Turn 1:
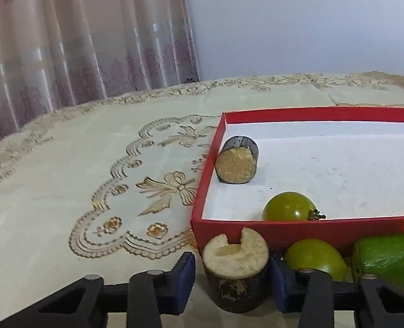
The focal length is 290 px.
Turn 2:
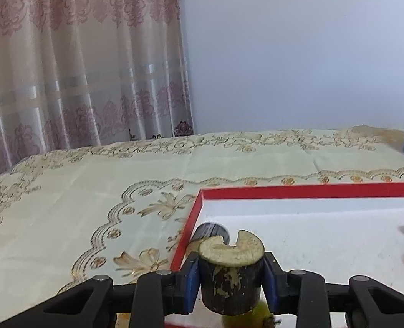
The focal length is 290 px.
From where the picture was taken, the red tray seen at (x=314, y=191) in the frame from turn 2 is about thirty centimetres away.
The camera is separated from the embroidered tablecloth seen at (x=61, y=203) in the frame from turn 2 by forty centimetres.
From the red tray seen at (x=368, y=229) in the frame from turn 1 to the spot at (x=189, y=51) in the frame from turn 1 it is one hundred twenty-nine centimetres.
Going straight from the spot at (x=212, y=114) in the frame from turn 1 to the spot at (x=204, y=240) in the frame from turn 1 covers twenty-eight centimetres.
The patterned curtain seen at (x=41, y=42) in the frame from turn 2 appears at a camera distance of seventy-seven centimetres.
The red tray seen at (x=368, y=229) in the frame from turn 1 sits fourteen centimetres from the camera.
